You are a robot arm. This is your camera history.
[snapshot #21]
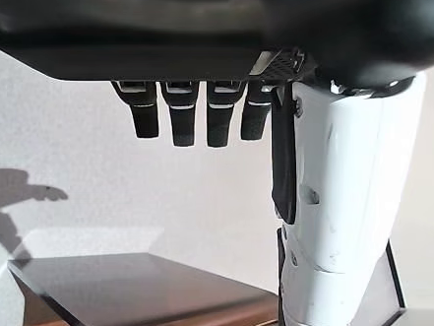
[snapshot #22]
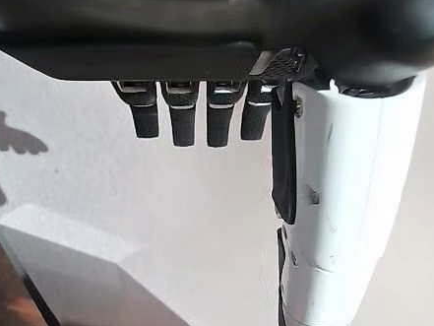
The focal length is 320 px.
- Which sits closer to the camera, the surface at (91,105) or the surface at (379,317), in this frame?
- the surface at (91,105)
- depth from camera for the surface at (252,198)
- 107.8 centimeters
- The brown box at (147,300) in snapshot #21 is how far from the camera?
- 33.6 centimeters
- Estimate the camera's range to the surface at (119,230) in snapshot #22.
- 68.6 centimeters
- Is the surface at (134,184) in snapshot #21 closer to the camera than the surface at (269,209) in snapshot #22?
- yes
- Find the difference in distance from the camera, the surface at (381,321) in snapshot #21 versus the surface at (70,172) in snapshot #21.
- 78.0 centimeters
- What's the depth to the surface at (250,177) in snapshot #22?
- 107.3 centimeters
